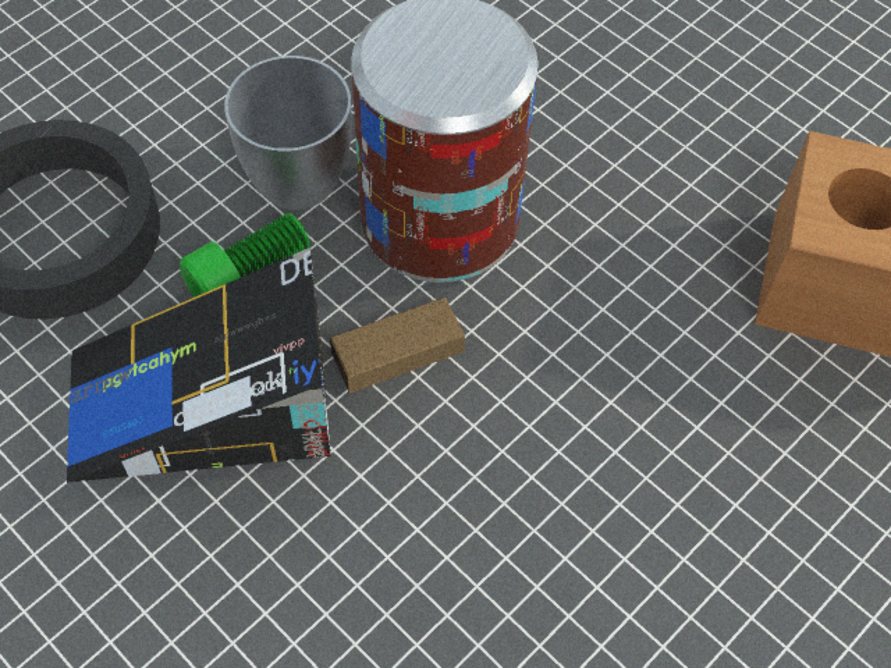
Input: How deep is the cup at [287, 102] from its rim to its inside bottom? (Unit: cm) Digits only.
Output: 5.3
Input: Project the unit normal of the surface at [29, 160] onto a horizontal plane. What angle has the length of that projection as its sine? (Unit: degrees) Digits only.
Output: 90
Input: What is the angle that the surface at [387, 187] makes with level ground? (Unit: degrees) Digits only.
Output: 90
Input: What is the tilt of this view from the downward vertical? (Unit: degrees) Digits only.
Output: 31
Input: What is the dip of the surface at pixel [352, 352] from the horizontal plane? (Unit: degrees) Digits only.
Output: 0
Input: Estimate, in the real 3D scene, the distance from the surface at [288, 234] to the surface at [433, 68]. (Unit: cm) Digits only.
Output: 10.8
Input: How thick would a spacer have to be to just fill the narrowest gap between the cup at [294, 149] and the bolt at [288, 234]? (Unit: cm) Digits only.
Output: 0.9
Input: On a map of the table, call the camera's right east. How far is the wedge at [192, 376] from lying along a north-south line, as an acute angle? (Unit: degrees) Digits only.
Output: 81
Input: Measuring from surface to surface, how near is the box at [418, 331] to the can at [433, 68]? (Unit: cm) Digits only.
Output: 1.5
